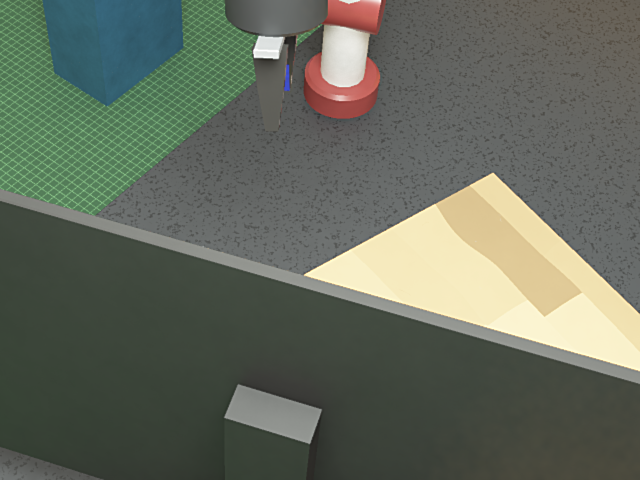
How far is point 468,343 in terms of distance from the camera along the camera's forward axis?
0.61 metres

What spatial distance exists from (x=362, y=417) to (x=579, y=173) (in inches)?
23.96

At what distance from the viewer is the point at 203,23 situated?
2.56 meters

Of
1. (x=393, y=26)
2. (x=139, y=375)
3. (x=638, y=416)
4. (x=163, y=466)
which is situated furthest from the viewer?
(x=393, y=26)

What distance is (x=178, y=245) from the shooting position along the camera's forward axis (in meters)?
0.63

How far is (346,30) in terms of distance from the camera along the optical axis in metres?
1.18

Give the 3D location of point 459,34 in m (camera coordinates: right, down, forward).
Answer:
(0.165, -0.243, 1.354)

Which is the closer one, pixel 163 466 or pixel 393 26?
pixel 163 466

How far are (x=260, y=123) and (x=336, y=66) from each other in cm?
10.4

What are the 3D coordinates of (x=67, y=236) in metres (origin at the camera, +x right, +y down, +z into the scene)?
(-0.144, -0.002, 0.650)

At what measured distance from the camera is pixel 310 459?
28.50 inches

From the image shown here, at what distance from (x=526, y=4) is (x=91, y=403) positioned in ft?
2.72

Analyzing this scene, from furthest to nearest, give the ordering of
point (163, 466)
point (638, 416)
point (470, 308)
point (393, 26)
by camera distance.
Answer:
point (393, 26)
point (470, 308)
point (163, 466)
point (638, 416)

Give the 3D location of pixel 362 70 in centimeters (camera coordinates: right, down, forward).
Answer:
(4.6, -18.3, 123.3)

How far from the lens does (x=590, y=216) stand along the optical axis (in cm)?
119.1

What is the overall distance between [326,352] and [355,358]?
17 mm

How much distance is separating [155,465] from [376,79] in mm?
560

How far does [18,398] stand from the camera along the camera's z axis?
82.9cm

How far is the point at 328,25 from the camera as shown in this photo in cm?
118.4

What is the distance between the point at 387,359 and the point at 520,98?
0.71 metres

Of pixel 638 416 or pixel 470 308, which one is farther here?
pixel 470 308

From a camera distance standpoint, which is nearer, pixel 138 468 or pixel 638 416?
pixel 638 416

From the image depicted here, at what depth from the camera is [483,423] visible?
2.190 ft
